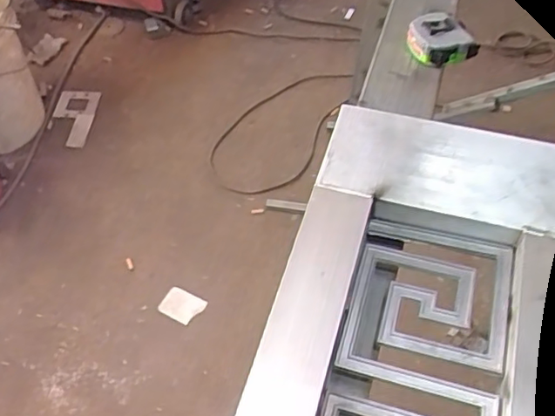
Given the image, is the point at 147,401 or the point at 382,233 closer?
the point at 382,233

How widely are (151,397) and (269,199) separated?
0.613m

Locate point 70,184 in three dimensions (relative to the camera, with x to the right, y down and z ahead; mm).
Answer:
(-588, -67, 1712)

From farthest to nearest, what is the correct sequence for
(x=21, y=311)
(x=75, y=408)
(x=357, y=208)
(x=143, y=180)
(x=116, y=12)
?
(x=116, y=12), (x=143, y=180), (x=21, y=311), (x=75, y=408), (x=357, y=208)

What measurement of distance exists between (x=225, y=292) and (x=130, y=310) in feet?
0.771

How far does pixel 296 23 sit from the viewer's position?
95.11 inches

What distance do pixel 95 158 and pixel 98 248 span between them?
34.6 centimetres

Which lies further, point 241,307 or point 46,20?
point 46,20

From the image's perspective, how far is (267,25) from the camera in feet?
7.934

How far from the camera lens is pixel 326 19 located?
2453 millimetres

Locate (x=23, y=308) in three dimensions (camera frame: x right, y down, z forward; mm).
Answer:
(-621, 245, 1475)

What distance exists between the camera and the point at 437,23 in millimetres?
702

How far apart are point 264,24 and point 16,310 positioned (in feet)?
4.898

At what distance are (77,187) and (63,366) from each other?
0.534 m

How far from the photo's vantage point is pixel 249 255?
158.1cm

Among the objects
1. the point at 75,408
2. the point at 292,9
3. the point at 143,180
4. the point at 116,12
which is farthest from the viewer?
the point at 292,9

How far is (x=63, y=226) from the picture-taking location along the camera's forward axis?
62.94 inches

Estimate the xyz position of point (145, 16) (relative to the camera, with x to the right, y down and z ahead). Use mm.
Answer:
(-490, -714, 2252)

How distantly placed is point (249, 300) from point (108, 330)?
1.136ft

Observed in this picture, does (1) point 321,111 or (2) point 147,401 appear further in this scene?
(1) point 321,111

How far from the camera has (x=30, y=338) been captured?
143.8 cm

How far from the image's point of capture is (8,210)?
5.452ft

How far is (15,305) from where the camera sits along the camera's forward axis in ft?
4.856
